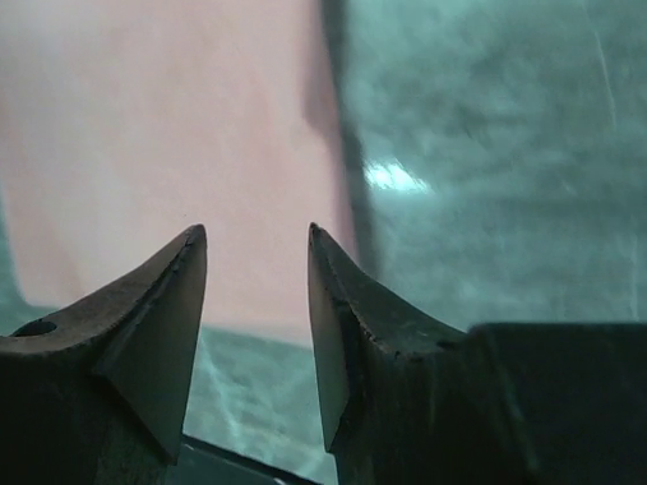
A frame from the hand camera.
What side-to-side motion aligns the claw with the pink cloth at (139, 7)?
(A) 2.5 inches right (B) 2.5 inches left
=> (B)
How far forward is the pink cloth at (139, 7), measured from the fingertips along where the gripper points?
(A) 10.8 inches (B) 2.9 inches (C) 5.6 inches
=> (C)
